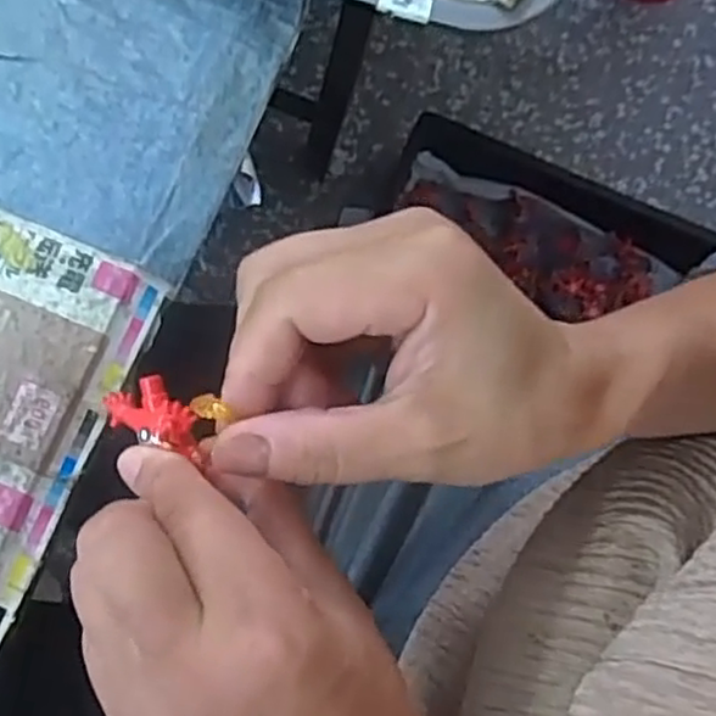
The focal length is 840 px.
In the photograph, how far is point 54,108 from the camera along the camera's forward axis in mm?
331

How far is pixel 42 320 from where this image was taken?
0.997 ft

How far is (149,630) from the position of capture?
194 millimetres

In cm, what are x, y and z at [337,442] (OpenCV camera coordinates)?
(-0.7, 2.4, 23.1)

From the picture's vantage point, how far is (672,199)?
4.091ft

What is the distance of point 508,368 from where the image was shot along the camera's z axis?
0.244 metres

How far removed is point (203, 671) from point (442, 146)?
3.330ft

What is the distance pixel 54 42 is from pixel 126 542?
0.233m

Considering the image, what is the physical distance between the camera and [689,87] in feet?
4.279

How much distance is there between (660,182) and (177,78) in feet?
3.345

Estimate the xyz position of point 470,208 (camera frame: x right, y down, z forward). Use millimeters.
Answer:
(126, -177, 1154)

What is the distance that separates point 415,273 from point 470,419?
0.043 metres

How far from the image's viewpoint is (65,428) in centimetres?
29.5

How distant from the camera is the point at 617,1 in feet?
4.362

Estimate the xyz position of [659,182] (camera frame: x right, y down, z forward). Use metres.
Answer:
(0.373, -0.215, 1.254)

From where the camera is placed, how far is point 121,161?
32.9 centimetres
